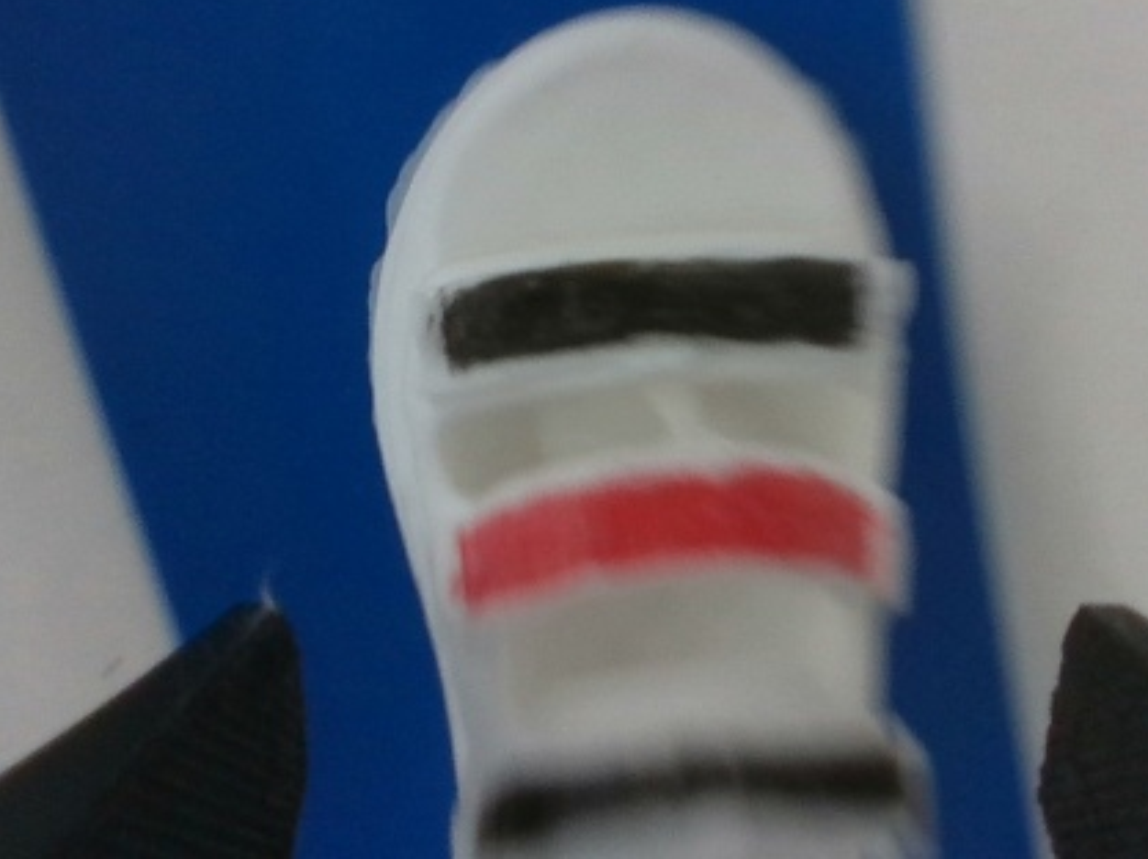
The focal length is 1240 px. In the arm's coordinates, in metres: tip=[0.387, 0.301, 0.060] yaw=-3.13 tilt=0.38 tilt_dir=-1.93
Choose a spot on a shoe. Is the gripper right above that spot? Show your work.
Shoe: at (656, 529)
Spot straight below the gripper: (672, 705)
Error right in the image ≈ -0.002 m
Error up in the image ≈ 0.017 m
Image right, in the arm's axes = (cos(yaw), sin(yaw)) = (cos(-3.13), sin(-3.13)) = (-1.000, -0.012)
Image up, in the arm's axes = (-sin(yaw), cos(yaw)) = (0.012, -1.000)
Move = error right × image right + error up × image up = -0.002 × (-1.000, -0.012) + 0.017 × (0.012, -1.000) = (0.002, -0.017) m
Goal = tip + move = (0.387, 0.301) + (0.002, -0.017) = (0.389, 0.284) m
Distance to move = √(0.002² + (-0.017)²) = 0.017 m
Lined up (within 0.02 m)? 0.017 < 0.02, so yes
